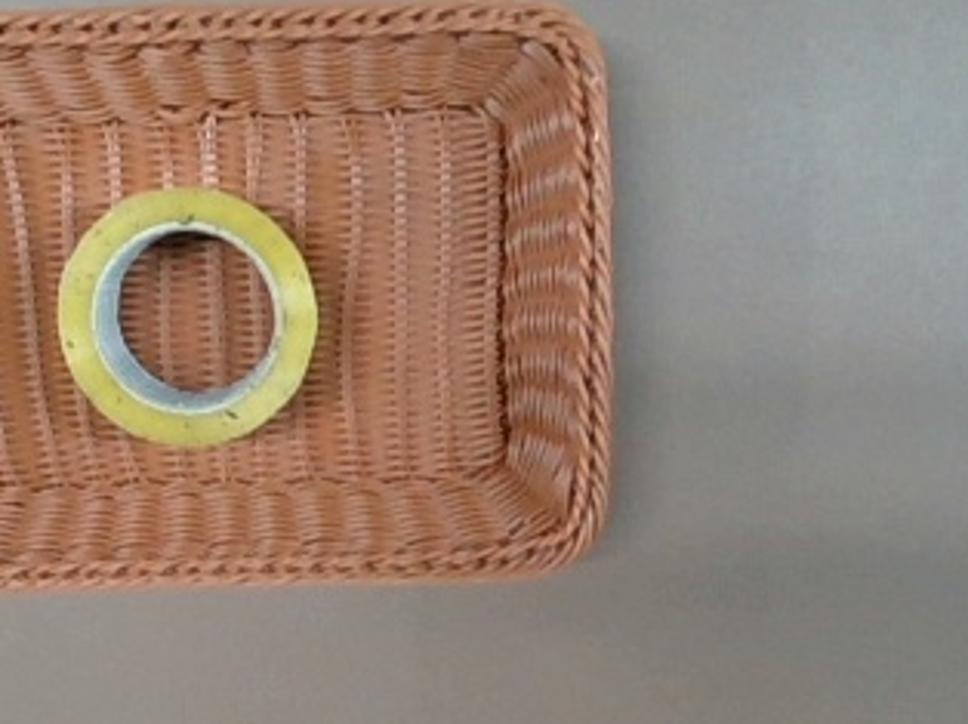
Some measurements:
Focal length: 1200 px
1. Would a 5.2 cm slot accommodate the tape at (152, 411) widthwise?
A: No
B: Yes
A: No
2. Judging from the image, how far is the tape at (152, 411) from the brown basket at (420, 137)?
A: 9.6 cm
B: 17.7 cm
B: 17.7 cm
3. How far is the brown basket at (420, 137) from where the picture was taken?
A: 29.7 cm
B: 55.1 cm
B: 55.1 cm
